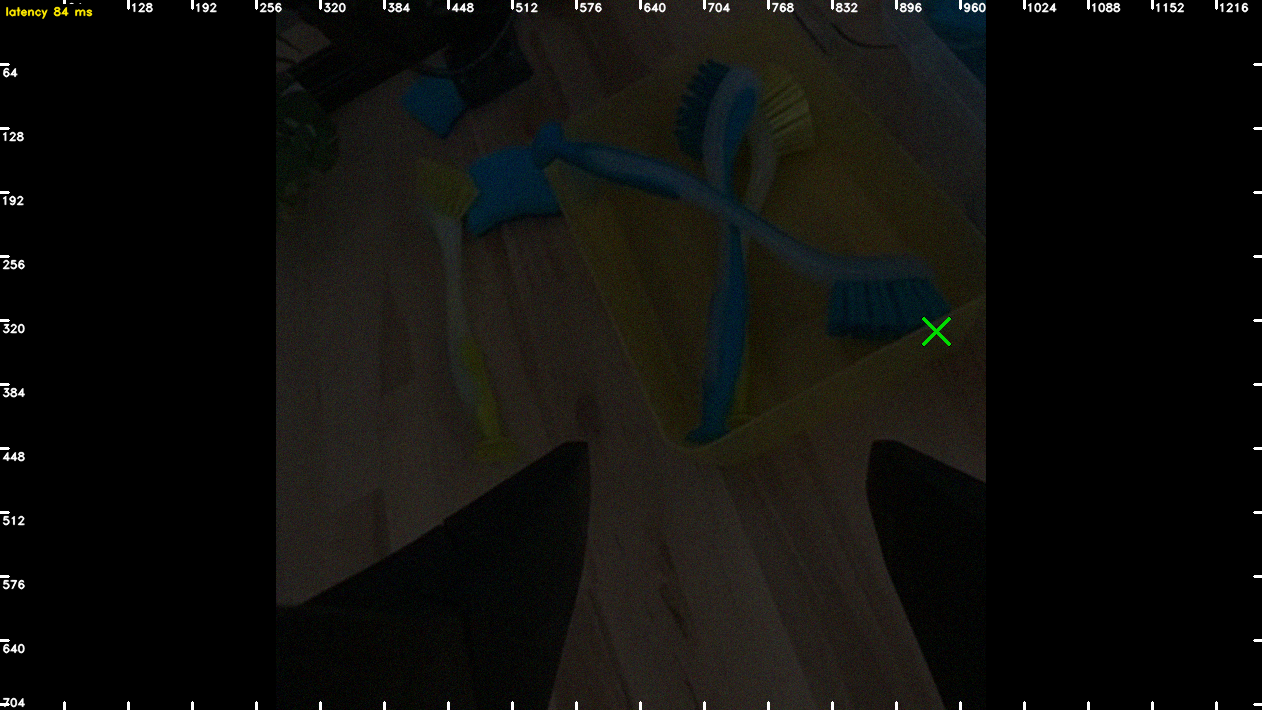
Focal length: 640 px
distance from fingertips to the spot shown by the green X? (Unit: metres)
approximately 0.234 m
